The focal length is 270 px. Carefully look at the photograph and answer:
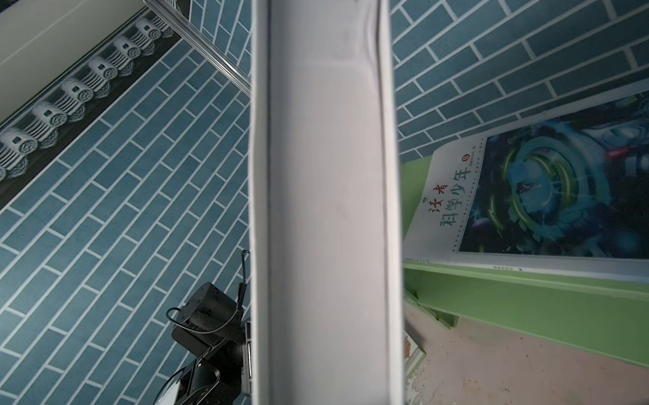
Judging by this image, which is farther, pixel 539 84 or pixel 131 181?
pixel 131 181

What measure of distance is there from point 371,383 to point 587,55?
559 millimetres

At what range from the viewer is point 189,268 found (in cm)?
72.6

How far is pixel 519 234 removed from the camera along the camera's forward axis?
0.266m

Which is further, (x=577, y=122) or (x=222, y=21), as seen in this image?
(x=222, y=21)

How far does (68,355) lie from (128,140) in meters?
0.477

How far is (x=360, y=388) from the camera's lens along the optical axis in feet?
0.293

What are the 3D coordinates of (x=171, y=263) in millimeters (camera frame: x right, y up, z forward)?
(-401, -150, 705)

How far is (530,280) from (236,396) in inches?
13.23

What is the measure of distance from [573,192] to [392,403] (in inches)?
10.74

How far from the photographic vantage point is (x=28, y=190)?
22.86 inches

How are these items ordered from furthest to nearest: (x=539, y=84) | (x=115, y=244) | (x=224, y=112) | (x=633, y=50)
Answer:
(x=224, y=112), (x=115, y=244), (x=539, y=84), (x=633, y=50)

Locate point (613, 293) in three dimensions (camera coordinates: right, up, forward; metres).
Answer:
(0.210, -0.061, 0.197)

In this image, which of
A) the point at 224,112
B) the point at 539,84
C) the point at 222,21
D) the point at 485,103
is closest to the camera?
the point at 539,84

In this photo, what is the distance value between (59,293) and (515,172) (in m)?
0.876

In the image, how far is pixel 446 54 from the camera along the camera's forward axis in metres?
0.501

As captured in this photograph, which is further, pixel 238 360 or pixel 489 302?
pixel 489 302

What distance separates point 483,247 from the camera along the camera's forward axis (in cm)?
28.7

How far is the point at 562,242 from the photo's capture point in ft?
0.765

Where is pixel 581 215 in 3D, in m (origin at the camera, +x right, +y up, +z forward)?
(0.222, -0.010, 0.235)

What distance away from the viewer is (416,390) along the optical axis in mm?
544

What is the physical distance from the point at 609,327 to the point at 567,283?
16.1cm

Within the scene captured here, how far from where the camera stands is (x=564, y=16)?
38.4 centimetres
